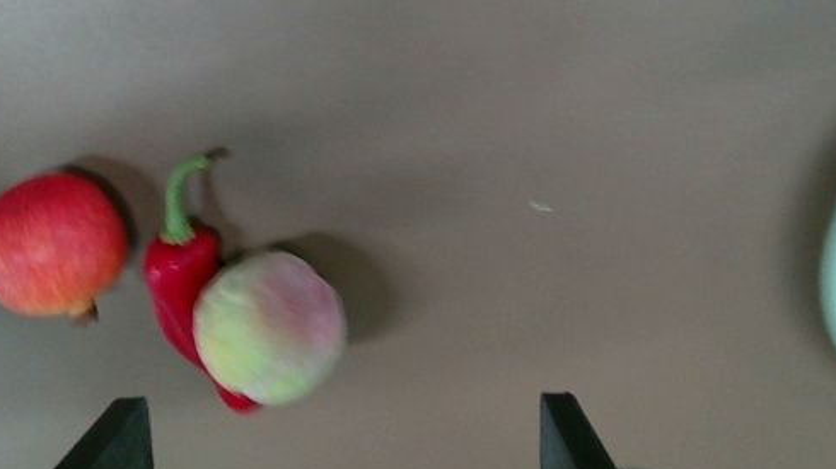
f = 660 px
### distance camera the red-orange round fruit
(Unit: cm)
34.8 cm.

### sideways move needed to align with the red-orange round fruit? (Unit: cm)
Left: 16.7 cm.

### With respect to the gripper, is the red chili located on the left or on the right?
Left.

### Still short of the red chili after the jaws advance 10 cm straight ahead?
Yes.

